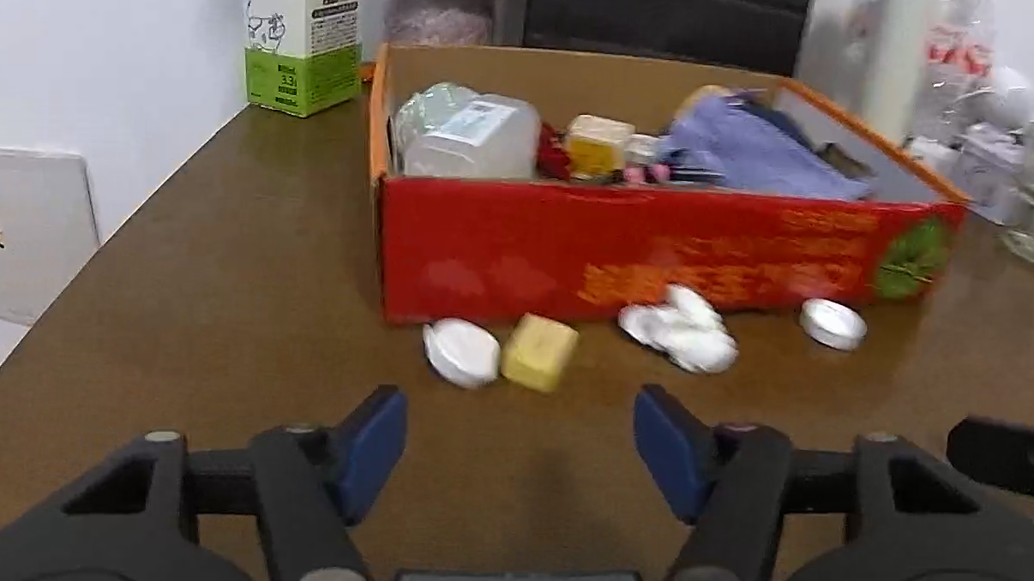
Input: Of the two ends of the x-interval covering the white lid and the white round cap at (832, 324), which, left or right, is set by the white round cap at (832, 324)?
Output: right
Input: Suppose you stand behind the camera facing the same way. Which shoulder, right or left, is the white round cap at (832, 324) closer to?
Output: right
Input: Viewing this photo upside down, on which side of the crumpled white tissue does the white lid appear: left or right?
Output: right
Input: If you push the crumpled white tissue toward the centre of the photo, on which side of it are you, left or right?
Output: right
